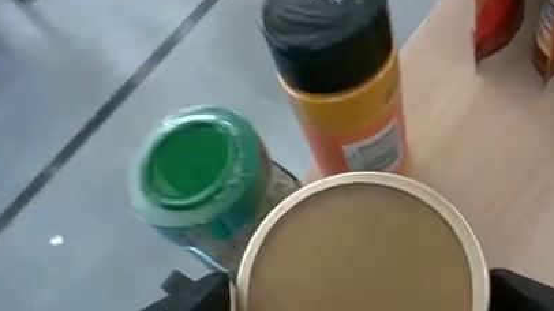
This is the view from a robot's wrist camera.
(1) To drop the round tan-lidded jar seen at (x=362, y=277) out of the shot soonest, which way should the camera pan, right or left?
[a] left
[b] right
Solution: a
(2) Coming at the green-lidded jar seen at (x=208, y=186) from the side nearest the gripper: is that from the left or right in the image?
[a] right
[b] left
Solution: a
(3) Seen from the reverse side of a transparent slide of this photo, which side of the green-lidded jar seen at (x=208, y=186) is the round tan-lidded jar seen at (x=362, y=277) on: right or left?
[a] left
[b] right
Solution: a
